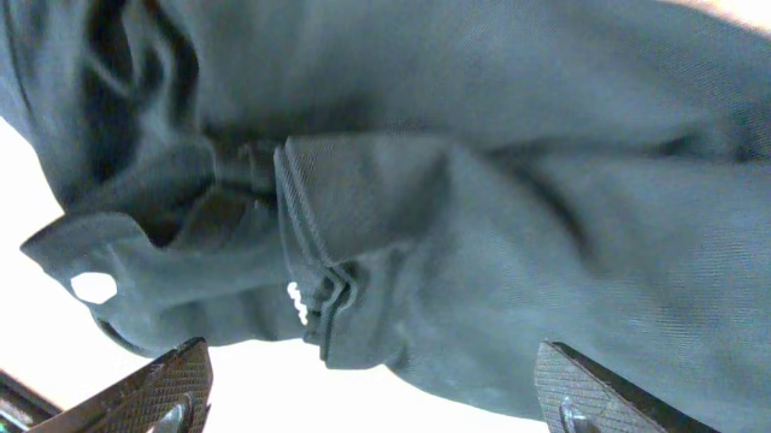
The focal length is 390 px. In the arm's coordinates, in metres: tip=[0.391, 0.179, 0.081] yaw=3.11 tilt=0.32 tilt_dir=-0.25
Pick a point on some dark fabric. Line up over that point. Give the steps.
Dark fabric: pixel (418, 113)
Spot straight below the gripper: (444, 225)
Gap right in the image ≈ -0.015 m
Gap up in the image ≈ 0.049 m
Image right, in the arm's axes = (cos(yaw), sin(yaw)) = (cos(3.11), sin(3.11)) = (-1.000, 0.032)
Image up, in the arm's axes = (-sin(yaw), cos(yaw)) = (-0.032, -1.000)
Move = gap right × image right + gap up × image up = -0.015 × (-1.000, 0.032) + 0.049 × (-0.032, -1.000) = (0.013, -0.049) m
Goal = tip + move = (0.391, 0.179) + (0.013, -0.049) = (0.404, 0.130) m
Length of the move = √(0.013² + (-0.049)²) = 0.051 m
Lined up to begin with (within 0.02 m)? 0.051 ≥ 0.02, so no
